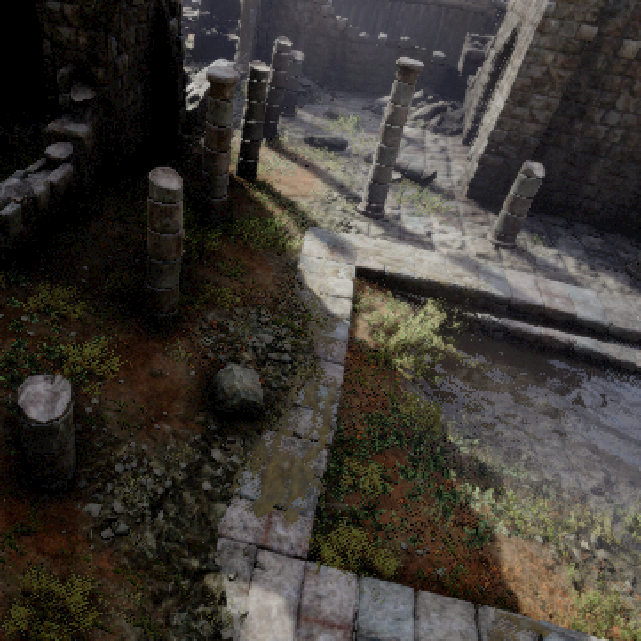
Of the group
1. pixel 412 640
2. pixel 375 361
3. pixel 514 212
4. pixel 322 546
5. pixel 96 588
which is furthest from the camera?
pixel 514 212

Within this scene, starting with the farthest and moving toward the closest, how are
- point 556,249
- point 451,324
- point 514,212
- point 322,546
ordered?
1. point 556,249
2. point 514,212
3. point 451,324
4. point 322,546

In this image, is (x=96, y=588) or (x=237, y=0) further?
(x=237, y=0)

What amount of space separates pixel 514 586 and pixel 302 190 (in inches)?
424

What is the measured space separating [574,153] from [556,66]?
2.65m

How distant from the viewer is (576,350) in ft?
42.3

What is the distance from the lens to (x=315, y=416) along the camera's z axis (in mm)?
9067

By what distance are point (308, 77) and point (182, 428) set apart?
19724 millimetres

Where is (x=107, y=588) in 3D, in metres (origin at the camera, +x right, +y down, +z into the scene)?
(-2.37, 2.95, 6.13)

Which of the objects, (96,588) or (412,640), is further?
(412,640)

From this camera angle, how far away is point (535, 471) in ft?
32.4

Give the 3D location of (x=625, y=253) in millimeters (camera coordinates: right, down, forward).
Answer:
(8153, -1892, 16756)

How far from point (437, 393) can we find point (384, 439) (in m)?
1.89

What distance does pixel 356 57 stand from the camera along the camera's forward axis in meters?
24.7

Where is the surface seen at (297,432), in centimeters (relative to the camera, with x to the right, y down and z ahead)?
(-40, 168, 875)

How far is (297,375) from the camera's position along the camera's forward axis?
9596mm

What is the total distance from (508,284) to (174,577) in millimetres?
9704

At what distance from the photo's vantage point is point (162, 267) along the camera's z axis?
861 centimetres

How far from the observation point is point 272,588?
6.81 m

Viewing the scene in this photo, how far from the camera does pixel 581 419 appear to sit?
11168 millimetres

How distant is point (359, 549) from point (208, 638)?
218 centimetres

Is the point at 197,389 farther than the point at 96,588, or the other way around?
the point at 197,389

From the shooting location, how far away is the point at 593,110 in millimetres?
16044
